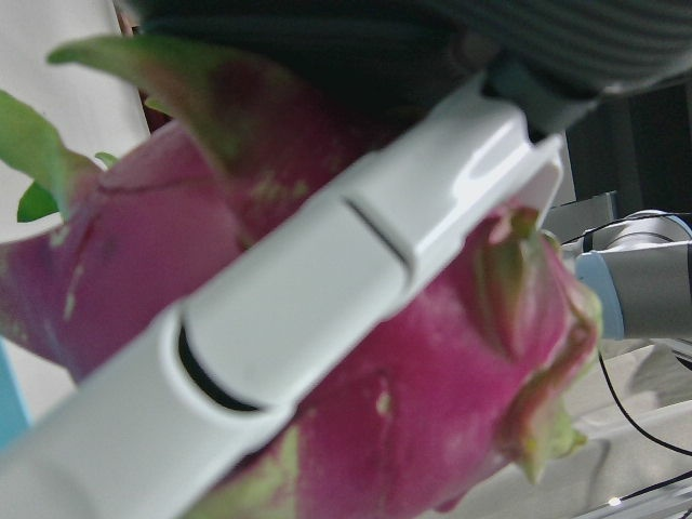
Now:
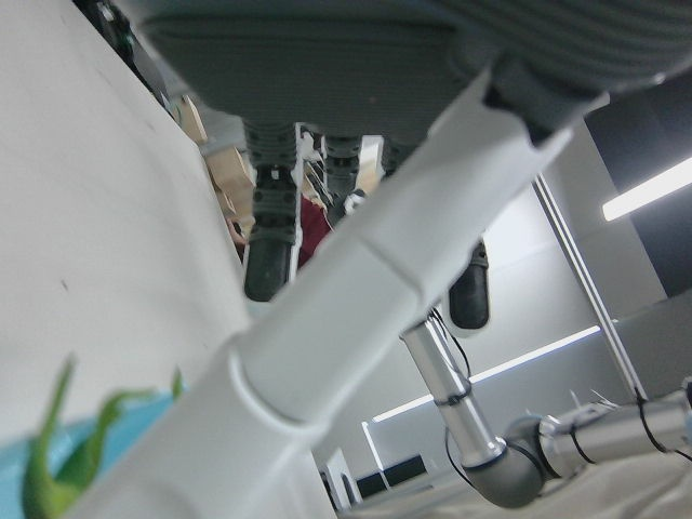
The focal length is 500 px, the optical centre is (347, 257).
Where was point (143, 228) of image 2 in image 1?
out of view
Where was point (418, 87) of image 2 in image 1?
moved
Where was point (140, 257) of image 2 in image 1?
out of view
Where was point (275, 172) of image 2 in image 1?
moved
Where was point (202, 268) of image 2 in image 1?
out of view
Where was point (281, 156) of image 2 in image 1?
moved
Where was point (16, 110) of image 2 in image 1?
out of view
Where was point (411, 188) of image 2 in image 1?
moved
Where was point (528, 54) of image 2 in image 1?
on the gripper
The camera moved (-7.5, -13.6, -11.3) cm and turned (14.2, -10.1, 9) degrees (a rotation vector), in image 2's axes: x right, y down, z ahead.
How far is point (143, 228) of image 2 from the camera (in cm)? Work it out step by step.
In image 1: out of view, so can't triangulate
Estimated depth ≈ 61.0 cm
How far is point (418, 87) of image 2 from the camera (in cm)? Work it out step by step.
In image 1: it moved, so can't triangulate
Estimated depth ≈ 8.6 cm
